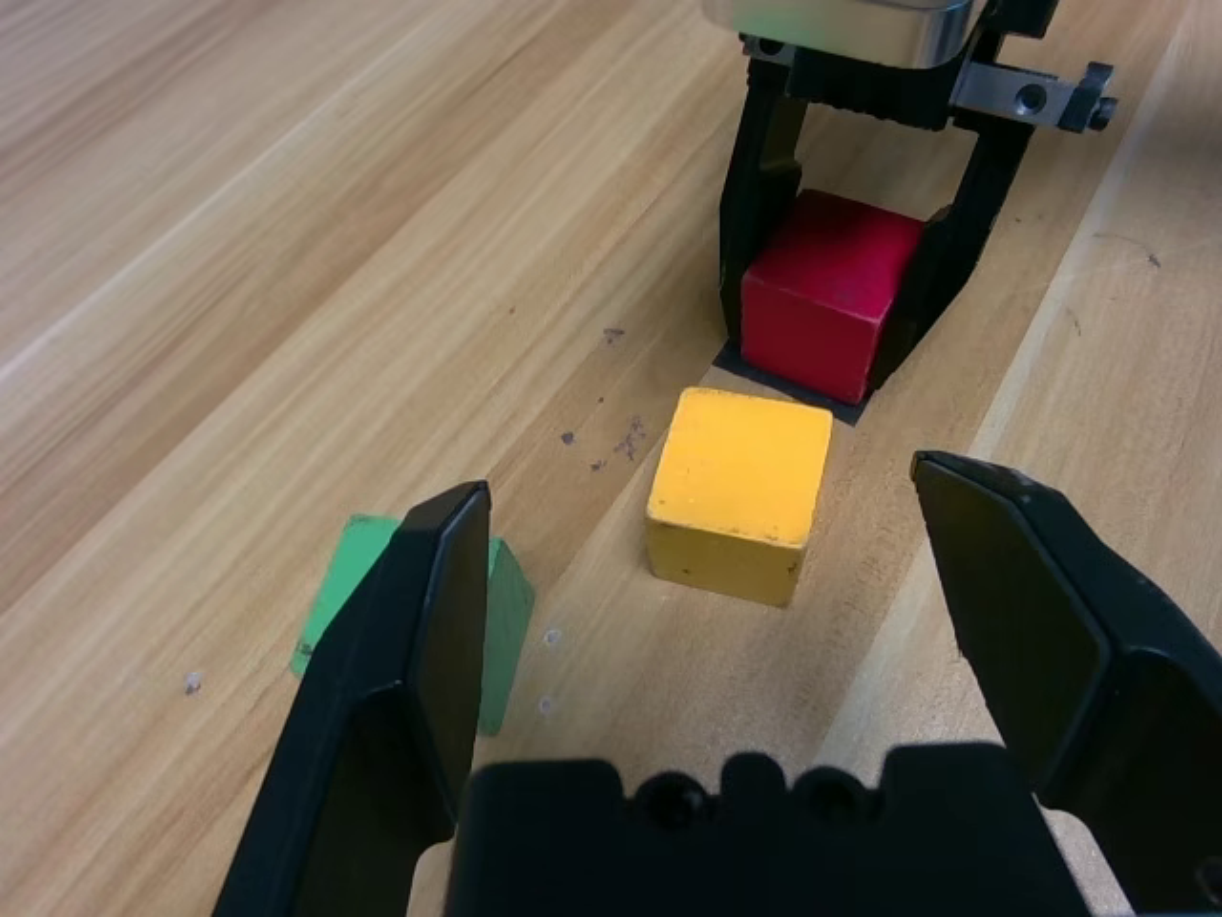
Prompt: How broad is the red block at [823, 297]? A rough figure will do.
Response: That'd be about 4 centimeters.

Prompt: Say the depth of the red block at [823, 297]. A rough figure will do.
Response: I'd say 21 centimeters.

